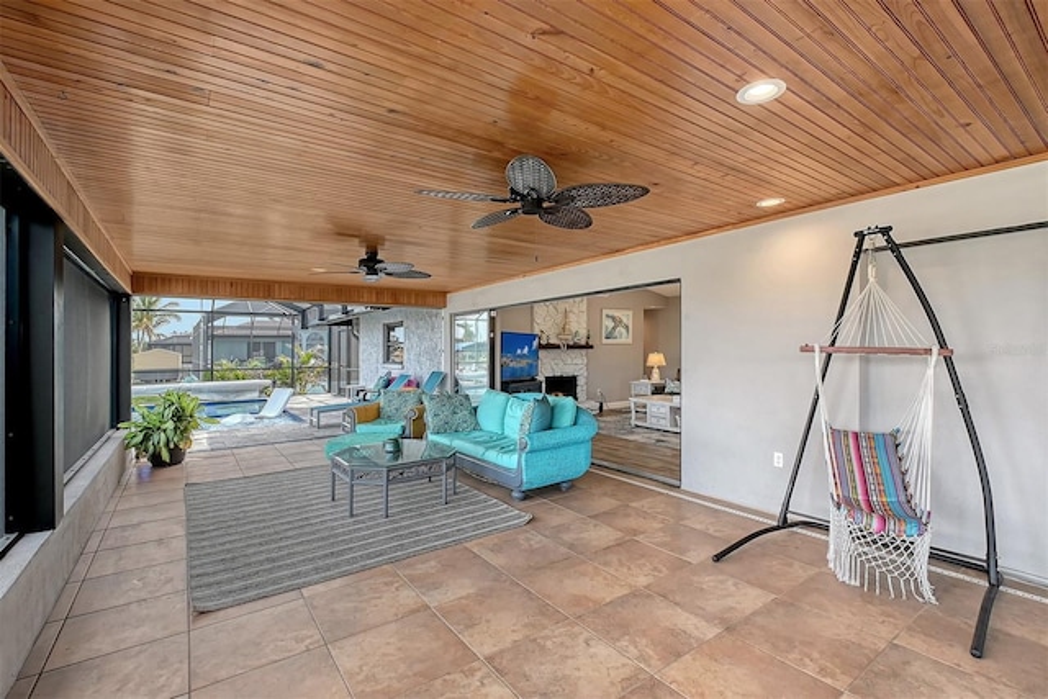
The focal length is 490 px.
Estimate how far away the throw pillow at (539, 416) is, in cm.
439.8
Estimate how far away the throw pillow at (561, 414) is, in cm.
466.0
